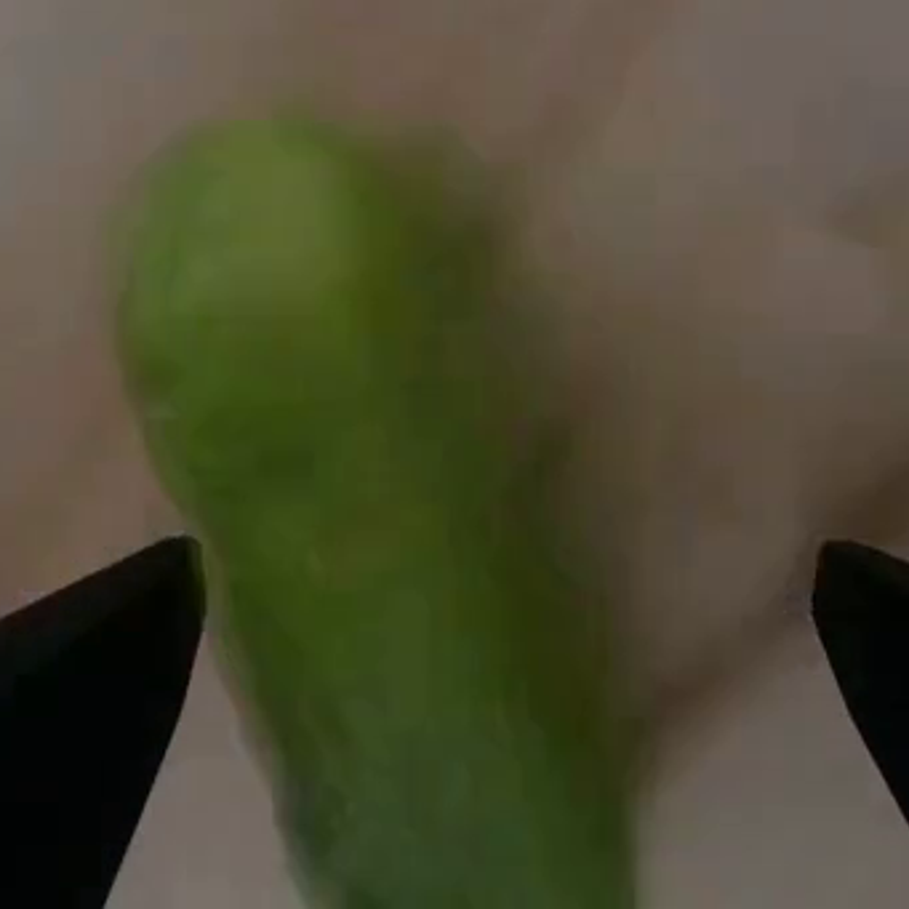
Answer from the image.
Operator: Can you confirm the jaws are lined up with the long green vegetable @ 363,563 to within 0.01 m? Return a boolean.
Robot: False
